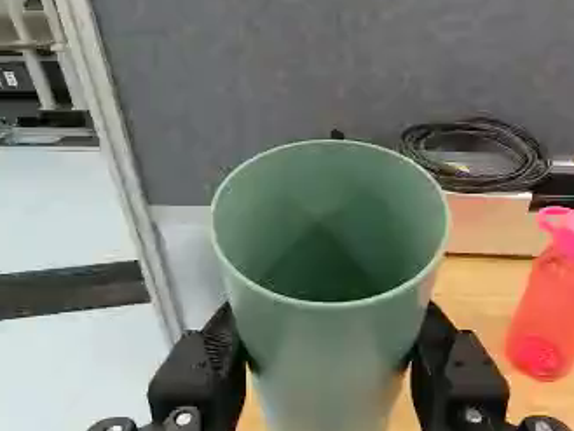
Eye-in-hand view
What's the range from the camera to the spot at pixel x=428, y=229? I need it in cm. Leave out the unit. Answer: 14.7
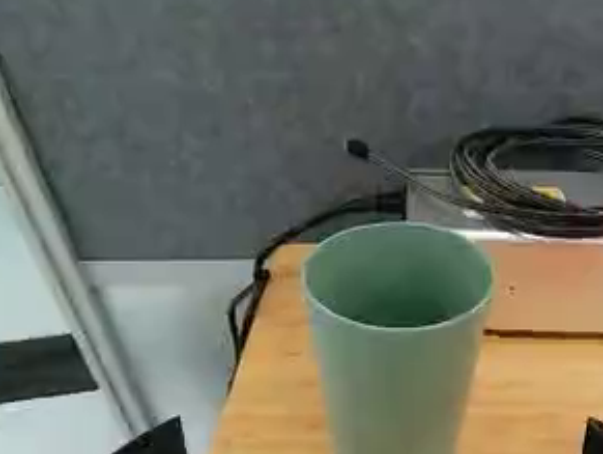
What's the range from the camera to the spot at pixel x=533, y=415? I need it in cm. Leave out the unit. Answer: 32.7
